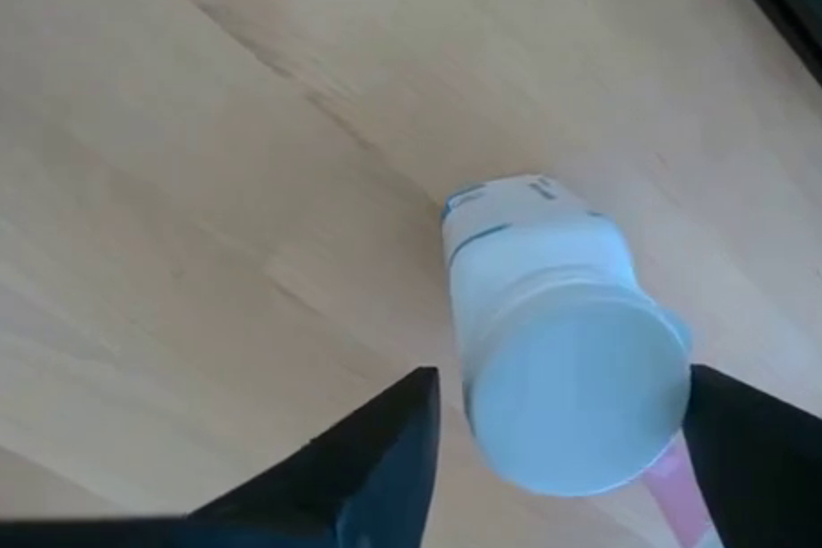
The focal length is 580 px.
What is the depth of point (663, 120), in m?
0.164
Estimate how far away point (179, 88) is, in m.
0.144
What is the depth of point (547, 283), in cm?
9.2
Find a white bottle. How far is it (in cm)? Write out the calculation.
Position in the image: (570, 344)
Edge pixels: (459, 347), (676, 318)
Span in the image = sqrt((676 - 459)^2 + (347 - 318)^2) = 219 px
Actual span ≈ 3.6 cm
Depth = focal length * actual span / span in the image = 580 * 3.6 / 219 = 9.5 cm
